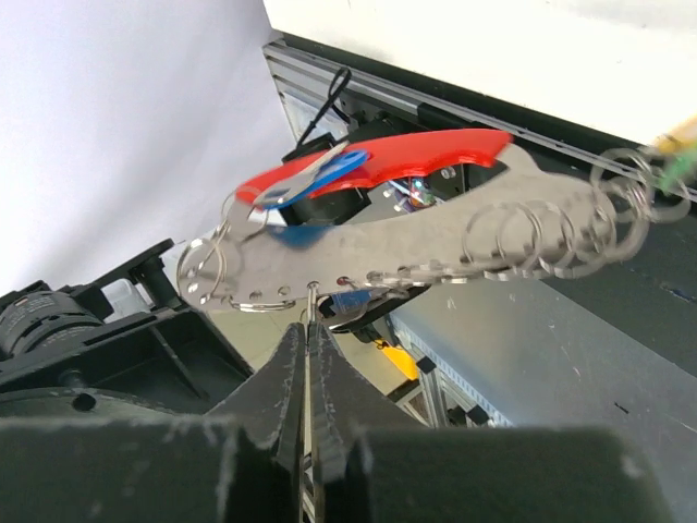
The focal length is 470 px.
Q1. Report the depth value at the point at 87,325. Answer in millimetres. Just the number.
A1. 234

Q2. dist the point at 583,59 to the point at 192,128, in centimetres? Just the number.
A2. 53.7

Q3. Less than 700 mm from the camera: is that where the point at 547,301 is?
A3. yes

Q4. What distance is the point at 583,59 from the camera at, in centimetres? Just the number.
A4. 28.0

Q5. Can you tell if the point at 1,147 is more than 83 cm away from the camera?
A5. no

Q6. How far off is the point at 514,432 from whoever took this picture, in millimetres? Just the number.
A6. 33

